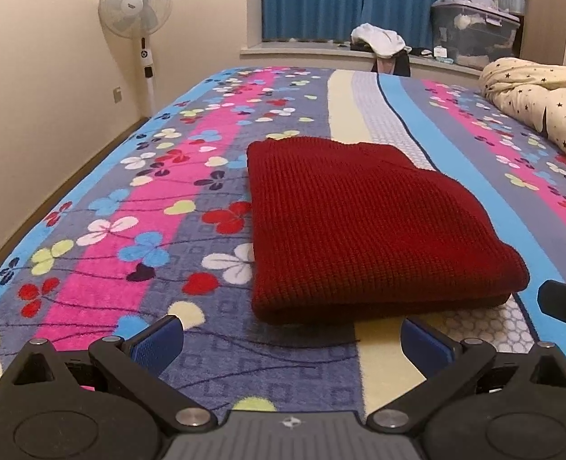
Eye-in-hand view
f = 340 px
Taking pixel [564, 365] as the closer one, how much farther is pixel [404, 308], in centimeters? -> Subtracting the depth of pixel [564, 365] from that of pixel [404, 308] gives 22.2 cm.
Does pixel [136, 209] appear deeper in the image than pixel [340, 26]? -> no
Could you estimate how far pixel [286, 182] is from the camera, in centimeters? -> From where the picture was taken, pixel [286, 182] is about 36.3 cm away.
